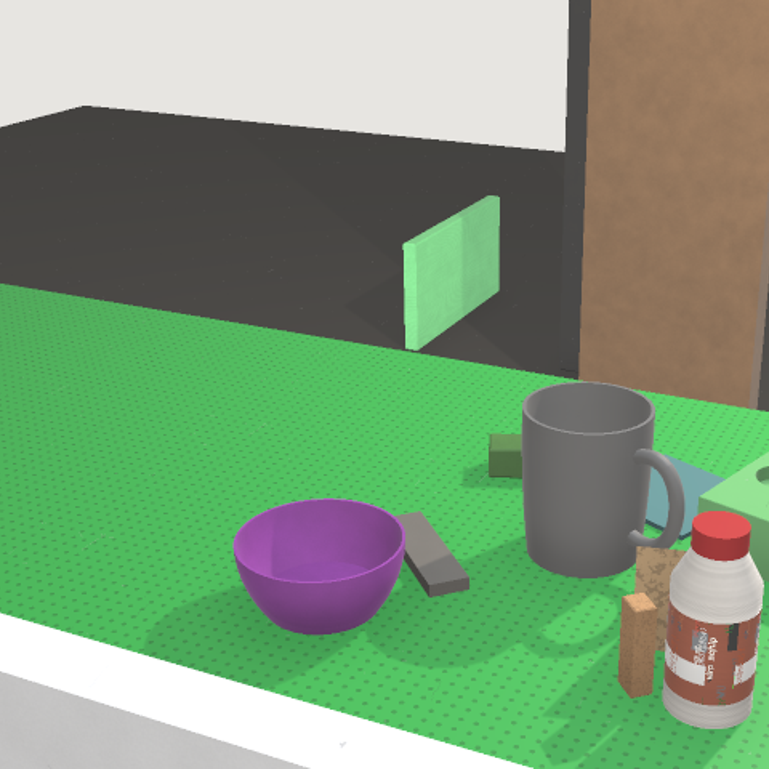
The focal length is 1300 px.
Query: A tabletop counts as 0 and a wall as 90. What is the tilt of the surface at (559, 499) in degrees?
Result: about 88 deg
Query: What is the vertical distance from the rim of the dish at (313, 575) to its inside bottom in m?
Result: about 0.04 m
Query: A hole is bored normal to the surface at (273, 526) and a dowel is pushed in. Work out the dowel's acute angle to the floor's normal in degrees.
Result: about 81 deg
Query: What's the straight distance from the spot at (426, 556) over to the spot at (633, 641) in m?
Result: about 0.18 m
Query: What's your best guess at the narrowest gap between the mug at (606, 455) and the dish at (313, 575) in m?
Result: about 0.09 m
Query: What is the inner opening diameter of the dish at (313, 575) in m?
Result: about 0.10 m
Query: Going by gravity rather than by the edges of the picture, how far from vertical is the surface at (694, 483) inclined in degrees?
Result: about 90 deg
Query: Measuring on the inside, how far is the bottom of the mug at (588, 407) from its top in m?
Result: about 0.10 m
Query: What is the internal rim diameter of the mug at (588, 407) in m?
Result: about 0.08 m
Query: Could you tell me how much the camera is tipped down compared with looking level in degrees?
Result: about 23 deg
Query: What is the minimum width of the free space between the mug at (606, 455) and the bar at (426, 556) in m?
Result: about 0.05 m
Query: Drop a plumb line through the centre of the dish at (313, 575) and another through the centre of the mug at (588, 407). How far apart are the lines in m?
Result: about 0.18 m
